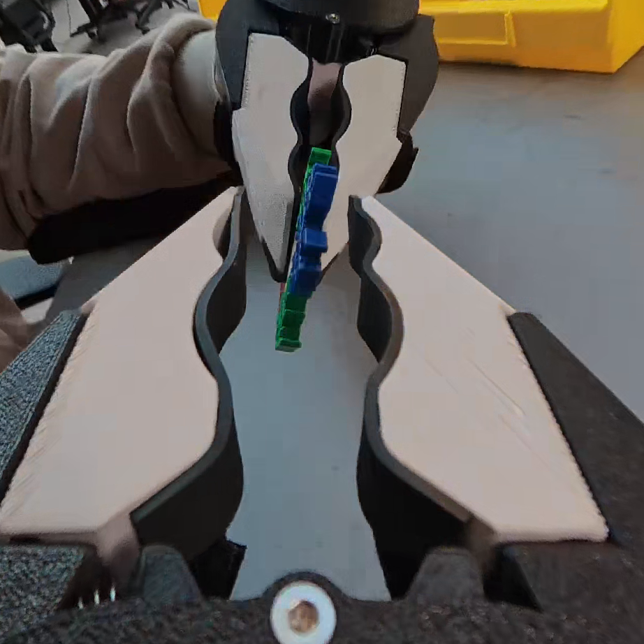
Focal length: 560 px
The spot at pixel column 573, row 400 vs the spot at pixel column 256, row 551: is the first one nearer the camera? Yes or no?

yes

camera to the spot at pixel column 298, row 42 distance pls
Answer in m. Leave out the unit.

0.222

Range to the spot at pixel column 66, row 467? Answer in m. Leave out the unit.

0.071

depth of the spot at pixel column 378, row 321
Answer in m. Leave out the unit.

0.104

